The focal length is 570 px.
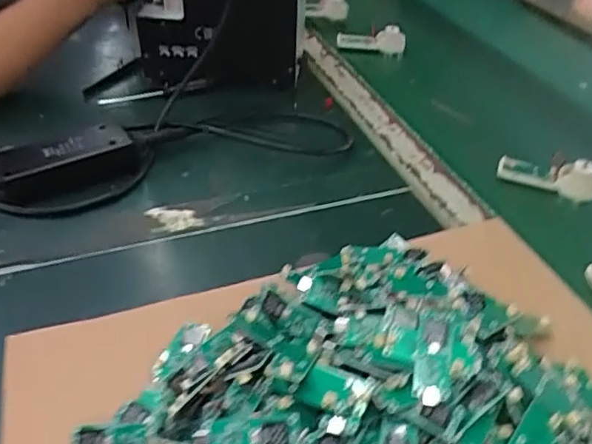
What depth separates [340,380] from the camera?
0.992ft

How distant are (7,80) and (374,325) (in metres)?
0.549

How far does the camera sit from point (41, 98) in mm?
659

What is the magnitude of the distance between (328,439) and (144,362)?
20.6 centimetres

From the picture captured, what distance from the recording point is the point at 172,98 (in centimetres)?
63.4

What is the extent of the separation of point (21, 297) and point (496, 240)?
38.5cm

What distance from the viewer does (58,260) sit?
1.447 feet

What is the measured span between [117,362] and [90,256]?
85mm

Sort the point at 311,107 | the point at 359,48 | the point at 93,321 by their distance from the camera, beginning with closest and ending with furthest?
the point at 93,321 → the point at 311,107 → the point at 359,48

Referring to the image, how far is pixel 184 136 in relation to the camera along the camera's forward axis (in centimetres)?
54.2

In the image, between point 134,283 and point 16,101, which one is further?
point 16,101

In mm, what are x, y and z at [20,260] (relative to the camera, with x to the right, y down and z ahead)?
(-211, 30, 439)

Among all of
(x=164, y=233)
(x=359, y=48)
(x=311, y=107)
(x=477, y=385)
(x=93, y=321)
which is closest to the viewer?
(x=477, y=385)

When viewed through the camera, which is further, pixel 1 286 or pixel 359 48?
pixel 359 48

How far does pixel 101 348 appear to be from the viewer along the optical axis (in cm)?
42.3

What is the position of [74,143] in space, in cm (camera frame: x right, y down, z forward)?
(-19.7, -7.0, 50.9)

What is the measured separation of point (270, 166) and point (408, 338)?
26.4cm

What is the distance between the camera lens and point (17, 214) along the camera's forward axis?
0.477 meters

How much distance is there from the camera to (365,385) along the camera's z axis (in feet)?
0.992

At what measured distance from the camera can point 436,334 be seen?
0.310 meters

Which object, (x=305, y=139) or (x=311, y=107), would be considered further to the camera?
(x=311, y=107)

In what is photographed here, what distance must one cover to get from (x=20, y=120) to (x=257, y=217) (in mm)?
306

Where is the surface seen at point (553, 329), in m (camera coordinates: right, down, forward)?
(0.179, 0.075, 0.390)
